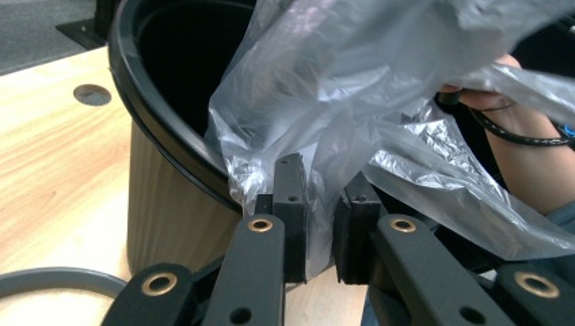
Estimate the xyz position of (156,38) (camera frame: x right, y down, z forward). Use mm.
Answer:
(-91, -86, 203)

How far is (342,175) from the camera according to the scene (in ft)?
0.293

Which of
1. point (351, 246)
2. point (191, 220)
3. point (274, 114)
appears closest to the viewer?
point (351, 246)

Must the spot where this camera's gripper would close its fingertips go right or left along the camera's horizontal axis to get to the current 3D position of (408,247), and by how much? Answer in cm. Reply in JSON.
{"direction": "right", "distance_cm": 1.7}

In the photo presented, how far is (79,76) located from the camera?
18.09 inches

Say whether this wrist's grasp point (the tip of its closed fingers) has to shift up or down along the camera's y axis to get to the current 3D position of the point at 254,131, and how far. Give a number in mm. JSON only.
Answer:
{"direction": "up", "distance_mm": 21}

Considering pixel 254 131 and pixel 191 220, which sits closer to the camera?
pixel 254 131

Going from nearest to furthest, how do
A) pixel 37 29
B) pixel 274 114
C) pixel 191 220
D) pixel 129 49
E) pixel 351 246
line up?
pixel 351 246
pixel 274 114
pixel 129 49
pixel 191 220
pixel 37 29

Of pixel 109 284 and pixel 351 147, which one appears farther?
pixel 109 284

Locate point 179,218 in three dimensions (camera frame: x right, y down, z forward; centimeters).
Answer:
(-6.5, 3.3, 17.9)

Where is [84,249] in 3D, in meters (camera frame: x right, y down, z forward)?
(-0.219, 0.093, 0.315)

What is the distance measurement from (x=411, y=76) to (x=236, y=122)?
0.072 metres

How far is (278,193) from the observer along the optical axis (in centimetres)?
8.2

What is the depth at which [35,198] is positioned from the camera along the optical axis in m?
0.325

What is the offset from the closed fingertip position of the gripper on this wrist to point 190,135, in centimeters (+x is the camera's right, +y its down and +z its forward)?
(-5.0, -1.9, 0.9)

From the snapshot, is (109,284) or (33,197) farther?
(33,197)

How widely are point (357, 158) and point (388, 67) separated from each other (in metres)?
0.030

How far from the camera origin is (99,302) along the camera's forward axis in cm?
29.3

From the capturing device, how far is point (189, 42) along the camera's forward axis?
24.5 cm

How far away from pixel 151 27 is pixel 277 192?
0.168 meters

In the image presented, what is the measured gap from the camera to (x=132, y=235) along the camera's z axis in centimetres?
26.9

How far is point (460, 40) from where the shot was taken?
0.299 feet

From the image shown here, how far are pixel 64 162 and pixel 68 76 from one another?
6.62 inches

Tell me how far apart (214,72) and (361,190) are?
24.2 cm

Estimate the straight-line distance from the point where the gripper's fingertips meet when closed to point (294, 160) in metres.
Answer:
0.019

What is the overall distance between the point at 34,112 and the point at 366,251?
0.482m

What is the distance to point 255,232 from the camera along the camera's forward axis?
0.068m
